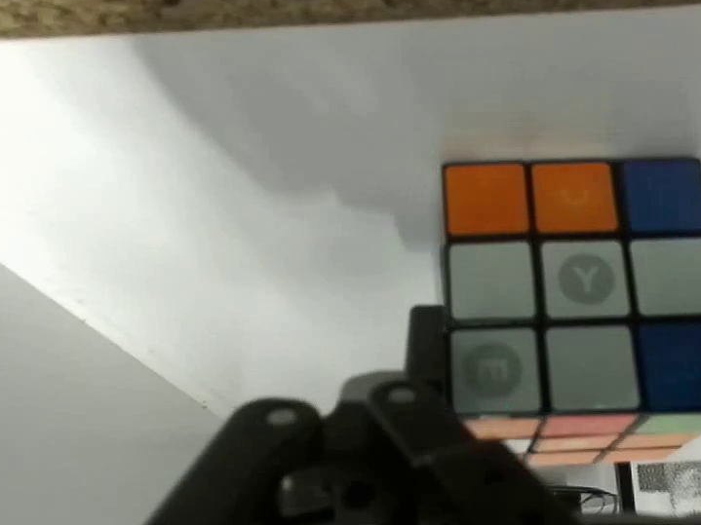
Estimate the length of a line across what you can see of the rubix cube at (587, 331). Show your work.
Real size ≈ 7.0 cm
Opposite edges: (581, 162), (593, 461)
Size in pixels = √((593 − 581)² + (461 − 162)²) = 299 px
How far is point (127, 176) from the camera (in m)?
0.153
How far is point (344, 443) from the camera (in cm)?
11.5
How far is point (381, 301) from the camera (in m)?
0.219
